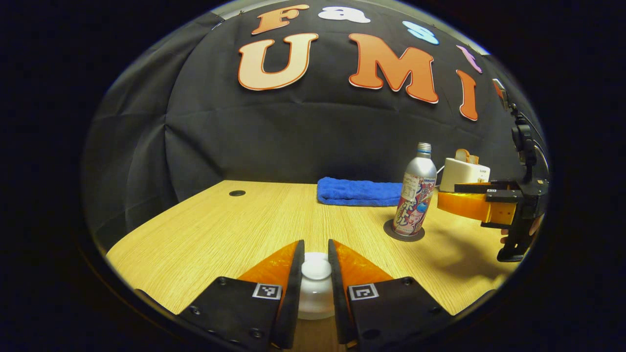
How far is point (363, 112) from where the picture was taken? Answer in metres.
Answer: Roughly 0.472 m.
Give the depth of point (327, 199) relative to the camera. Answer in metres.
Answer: It's roughly 0.455 m from the lens.
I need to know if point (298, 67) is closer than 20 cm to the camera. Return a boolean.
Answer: False
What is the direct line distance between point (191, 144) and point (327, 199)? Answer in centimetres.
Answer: approx 60.4 cm
